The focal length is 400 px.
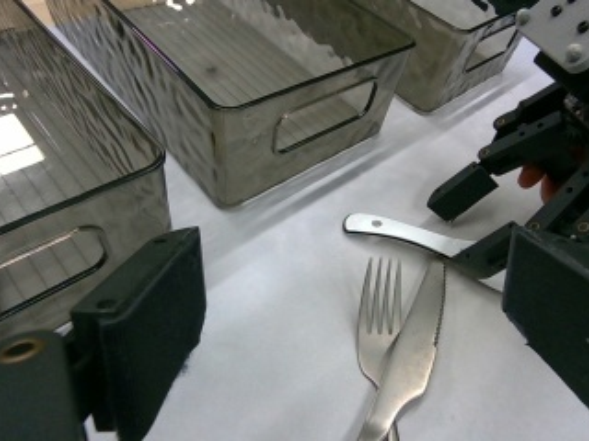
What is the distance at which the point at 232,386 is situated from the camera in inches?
7.33

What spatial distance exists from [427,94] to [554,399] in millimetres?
237

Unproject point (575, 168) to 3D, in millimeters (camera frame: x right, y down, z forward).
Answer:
(162, -30, 218)

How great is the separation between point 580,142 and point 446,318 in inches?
4.67

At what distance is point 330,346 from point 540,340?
0.431 ft

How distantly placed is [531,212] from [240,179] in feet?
0.695

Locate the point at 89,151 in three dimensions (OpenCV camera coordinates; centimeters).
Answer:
(-12.9, -4.3, 26.0)

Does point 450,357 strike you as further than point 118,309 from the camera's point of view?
Yes

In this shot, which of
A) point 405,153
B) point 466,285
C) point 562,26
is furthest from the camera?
point 405,153

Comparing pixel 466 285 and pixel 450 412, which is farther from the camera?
pixel 466 285

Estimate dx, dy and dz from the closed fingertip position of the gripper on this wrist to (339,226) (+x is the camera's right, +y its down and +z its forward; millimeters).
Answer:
(11, -4, 139)

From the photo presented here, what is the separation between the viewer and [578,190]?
7.12 inches

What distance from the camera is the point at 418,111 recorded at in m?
0.340

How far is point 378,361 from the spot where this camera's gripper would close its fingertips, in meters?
0.111

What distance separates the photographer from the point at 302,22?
33.0cm

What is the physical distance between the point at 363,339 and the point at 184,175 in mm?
149

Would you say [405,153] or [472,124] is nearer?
[405,153]

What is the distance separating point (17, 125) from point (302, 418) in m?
0.248

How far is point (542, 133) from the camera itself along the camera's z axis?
0.700 feet

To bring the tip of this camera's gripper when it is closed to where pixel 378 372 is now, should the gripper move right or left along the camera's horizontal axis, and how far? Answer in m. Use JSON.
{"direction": "right", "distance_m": 0.024}

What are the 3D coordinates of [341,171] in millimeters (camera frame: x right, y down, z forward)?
(34, -35, 282)

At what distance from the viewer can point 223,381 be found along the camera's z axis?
7.36 inches

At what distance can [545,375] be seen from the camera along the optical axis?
20.6 cm

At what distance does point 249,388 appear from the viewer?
18.6 centimetres

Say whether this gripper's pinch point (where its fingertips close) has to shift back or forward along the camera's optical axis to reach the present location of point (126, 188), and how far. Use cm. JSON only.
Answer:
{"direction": "forward", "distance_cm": 4.6}

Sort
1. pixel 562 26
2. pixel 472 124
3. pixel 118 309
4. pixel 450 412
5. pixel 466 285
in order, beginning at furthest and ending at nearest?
pixel 472 124, pixel 466 285, pixel 450 412, pixel 562 26, pixel 118 309

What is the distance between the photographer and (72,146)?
26.1 cm
